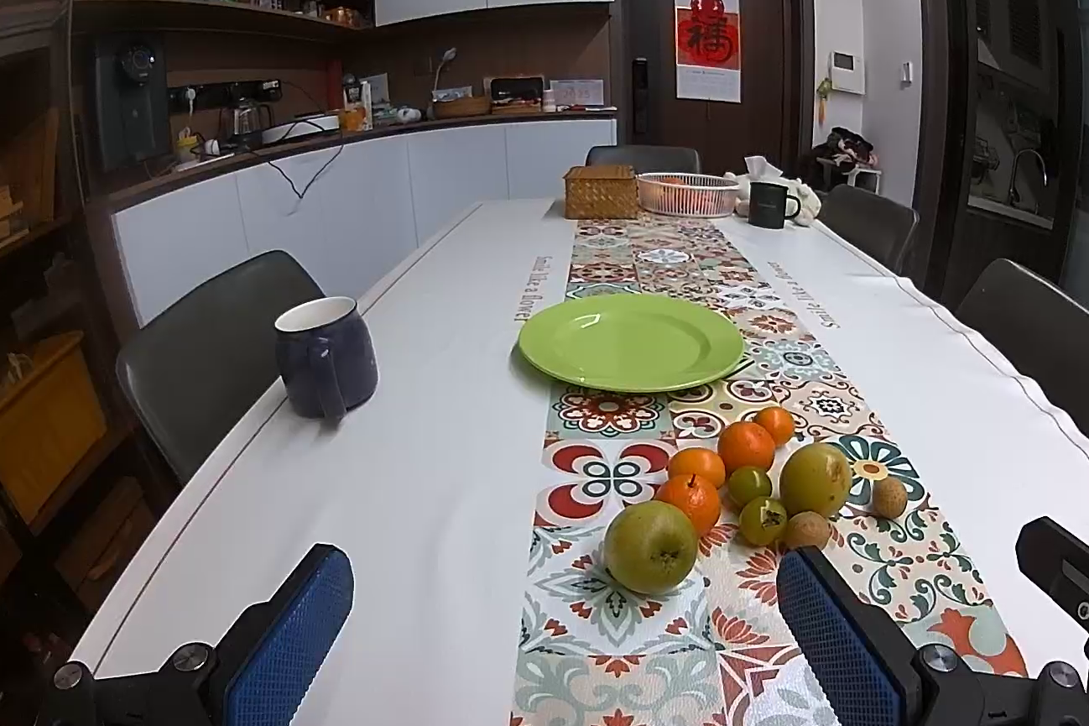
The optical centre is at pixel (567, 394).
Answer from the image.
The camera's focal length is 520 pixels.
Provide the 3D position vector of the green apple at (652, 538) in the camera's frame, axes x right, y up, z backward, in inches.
(1.7, -2.6, -9.7)
